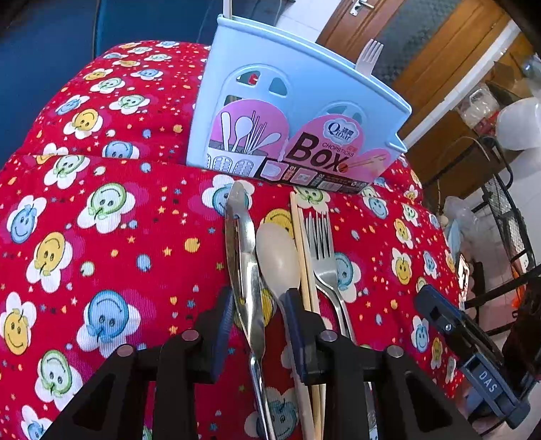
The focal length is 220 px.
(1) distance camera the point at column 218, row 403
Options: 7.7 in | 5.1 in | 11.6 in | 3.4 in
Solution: 3.4 in
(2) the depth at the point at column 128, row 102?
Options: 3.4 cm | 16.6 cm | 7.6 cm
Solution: 16.6 cm
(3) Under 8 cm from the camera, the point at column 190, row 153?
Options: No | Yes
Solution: No
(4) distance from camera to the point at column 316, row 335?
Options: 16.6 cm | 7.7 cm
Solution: 7.7 cm
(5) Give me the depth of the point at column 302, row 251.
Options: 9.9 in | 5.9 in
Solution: 5.9 in
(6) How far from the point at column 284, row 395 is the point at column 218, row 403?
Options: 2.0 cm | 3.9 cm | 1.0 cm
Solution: 3.9 cm
